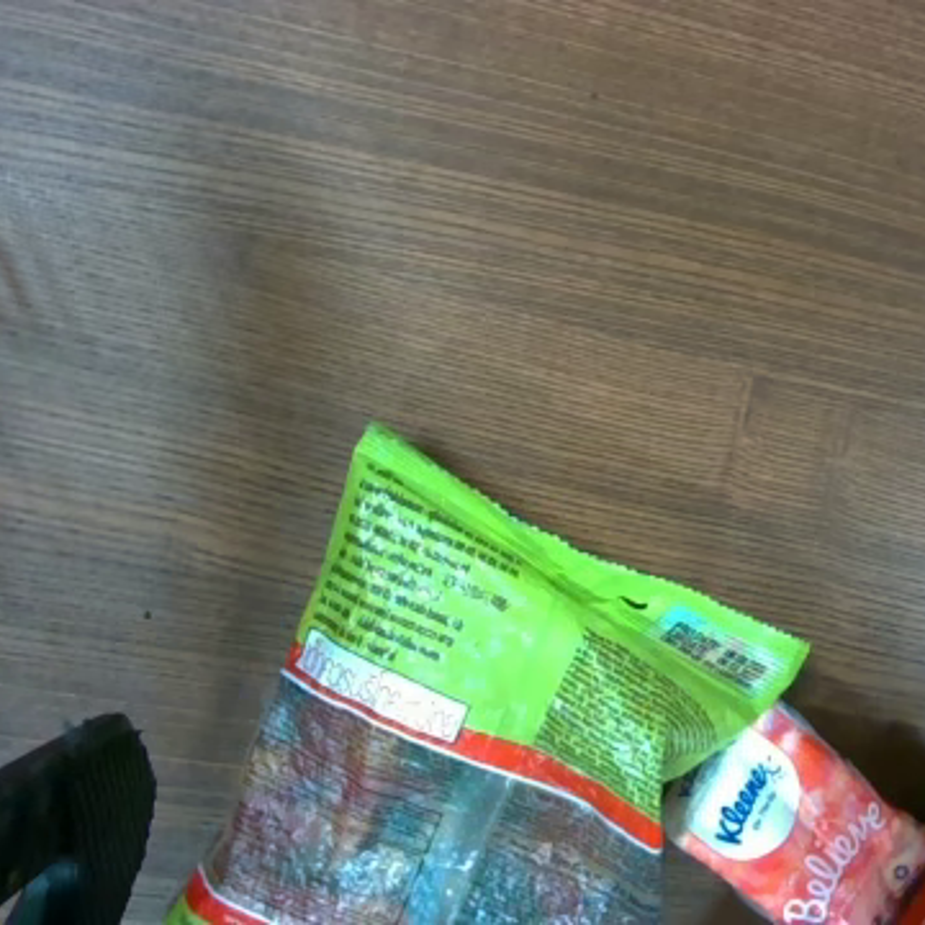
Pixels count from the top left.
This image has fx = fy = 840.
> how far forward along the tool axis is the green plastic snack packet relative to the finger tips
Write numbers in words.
Ten centimetres
